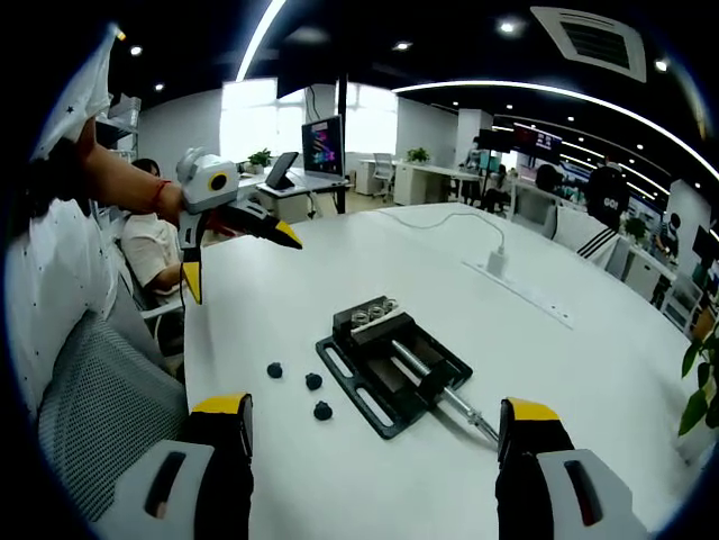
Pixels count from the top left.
1. In three-dimensional space, how far apart are the vise at pixel (x=393, y=360) and pixel (x=264, y=442) in inches? Number only.
6.5
2. how about the vise at pixel (x=393, y=360), is it farther than 13in from the camera
No.
3. I wonder if pixel (x=209, y=352) is further away from the camera than pixel (x=384, y=145).
No.
4. Range to pixel (x=434, y=255) in inches? Number only.
21.5
5. Tell me how far it is between pixel (x=427, y=101) and pixel (x=384, y=145). Report lengths in inches. Number only.
68.2
6. I'd like the distance from the camera to pixel (x=185, y=245). Report lengths in inches. Number only.
8.7
7. Quick one: depth of pixel (x=427, y=101) in inches? Number only.
168.7
8. I want the one farther from the camera, pixel (x=490, y=266) or pixel (x=264, y=442).
pixel (x=490, y=266)
